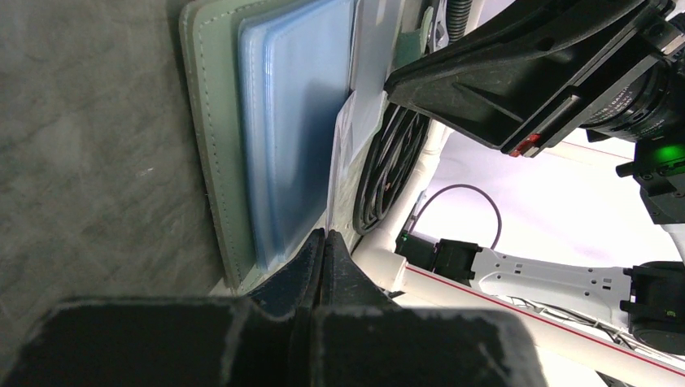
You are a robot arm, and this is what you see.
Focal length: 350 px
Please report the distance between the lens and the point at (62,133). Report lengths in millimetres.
61 mm
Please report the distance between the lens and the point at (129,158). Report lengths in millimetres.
76 mm
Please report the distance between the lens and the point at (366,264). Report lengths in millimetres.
318 mm
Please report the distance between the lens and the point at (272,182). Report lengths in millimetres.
117 mm
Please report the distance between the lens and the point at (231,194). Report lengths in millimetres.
108 mm
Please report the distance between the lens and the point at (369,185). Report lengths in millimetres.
273 mm
